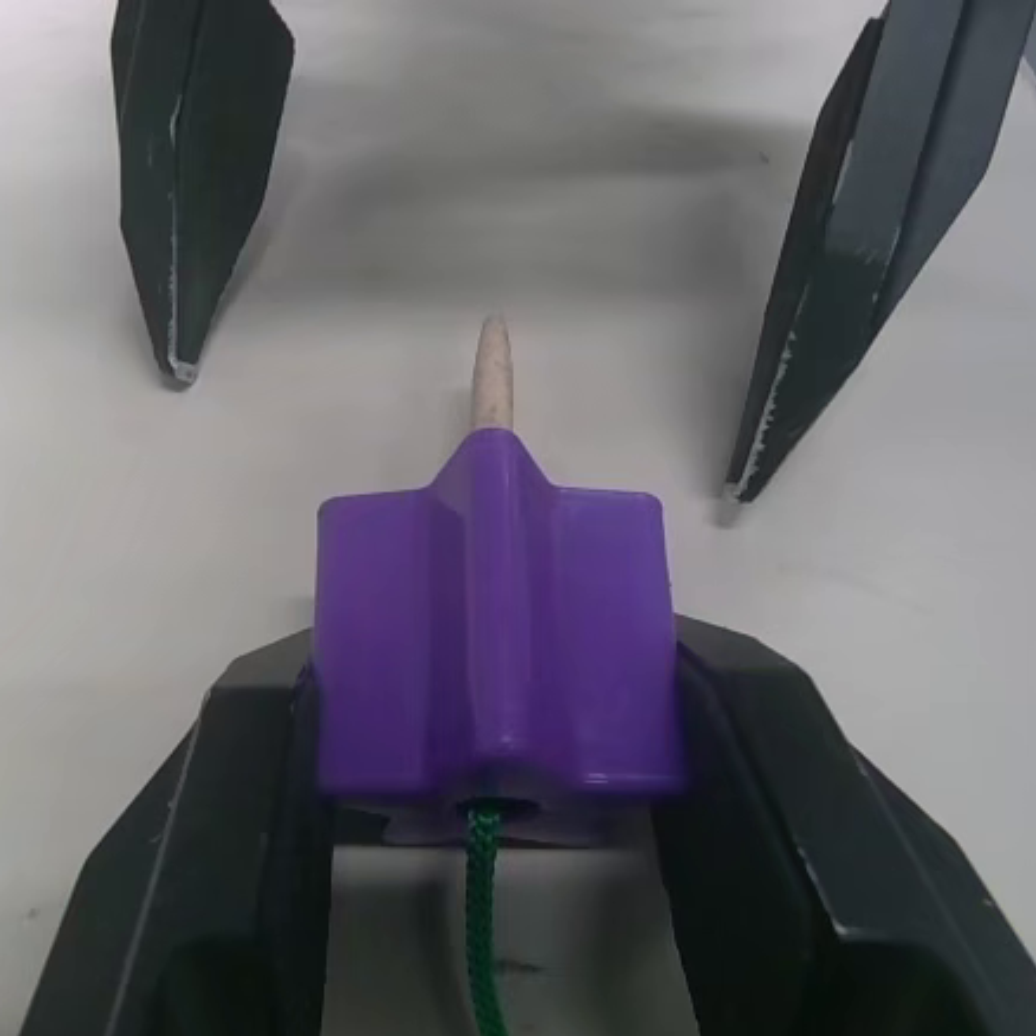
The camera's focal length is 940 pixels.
Operator: What's the purple block @ x=497, y=649's width in meters? Tell me briefly.
Robot: roughly 0.031 m
Operator: Could you estimate how far the purple block @ x=497, y=649 is from the camera in meters? Tell me briefly.
Robot: Its depth is about 0.074 m.
